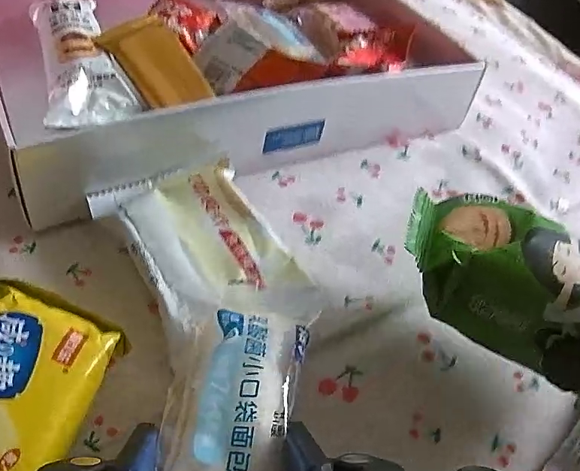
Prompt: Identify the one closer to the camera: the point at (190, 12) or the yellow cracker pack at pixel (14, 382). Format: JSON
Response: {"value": "yellow cracker pack at pixel (14, 382)"}

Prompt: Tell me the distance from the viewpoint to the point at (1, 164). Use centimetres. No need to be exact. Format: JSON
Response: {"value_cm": 25}

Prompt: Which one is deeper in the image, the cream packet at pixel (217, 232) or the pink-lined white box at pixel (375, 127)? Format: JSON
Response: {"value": "pink-lined white box"}

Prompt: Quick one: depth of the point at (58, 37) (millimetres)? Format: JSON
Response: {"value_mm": 279}

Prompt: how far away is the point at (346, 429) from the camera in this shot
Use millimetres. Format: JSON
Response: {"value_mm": 184}

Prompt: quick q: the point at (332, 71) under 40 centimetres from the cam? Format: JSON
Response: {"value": true}

